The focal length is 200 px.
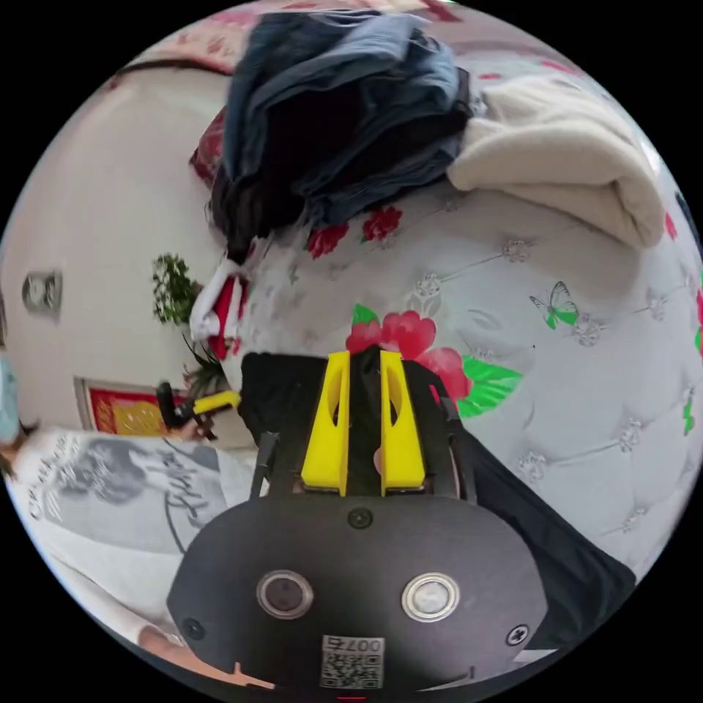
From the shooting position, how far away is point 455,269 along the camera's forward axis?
0.220 meters

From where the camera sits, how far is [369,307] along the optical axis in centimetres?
30.3

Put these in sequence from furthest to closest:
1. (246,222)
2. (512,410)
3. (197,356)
(197,356)
(246,222)
(512,410)

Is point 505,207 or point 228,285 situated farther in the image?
point 228,285

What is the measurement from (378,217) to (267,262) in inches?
19.01

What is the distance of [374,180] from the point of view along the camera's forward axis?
0.849ft

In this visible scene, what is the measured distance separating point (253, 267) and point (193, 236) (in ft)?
2.801

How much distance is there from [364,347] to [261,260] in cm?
65.0

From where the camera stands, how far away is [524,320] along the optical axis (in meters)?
0.162

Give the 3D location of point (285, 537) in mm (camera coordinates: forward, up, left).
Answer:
(38, -45, 17)

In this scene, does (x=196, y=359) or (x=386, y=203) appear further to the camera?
(x=196, y=359)

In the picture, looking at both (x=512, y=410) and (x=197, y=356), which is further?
(x=197, y=356)

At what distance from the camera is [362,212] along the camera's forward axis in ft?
1.152

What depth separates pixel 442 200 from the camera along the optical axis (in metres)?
0.236

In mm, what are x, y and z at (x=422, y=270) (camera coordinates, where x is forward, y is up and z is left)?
(250, 115, -92)

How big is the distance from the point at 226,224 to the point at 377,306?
59.8 centimetres

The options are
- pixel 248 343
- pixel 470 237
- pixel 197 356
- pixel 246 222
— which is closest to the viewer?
pixel 470 237

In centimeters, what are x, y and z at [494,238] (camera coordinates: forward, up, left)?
(18.6, 14.2, -16.9)

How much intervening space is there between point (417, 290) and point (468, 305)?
71mm

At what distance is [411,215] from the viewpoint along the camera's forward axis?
0.895 feet

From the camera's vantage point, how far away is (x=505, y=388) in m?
0.167

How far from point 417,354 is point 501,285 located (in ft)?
0.418

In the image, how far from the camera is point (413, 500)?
0.153 ft
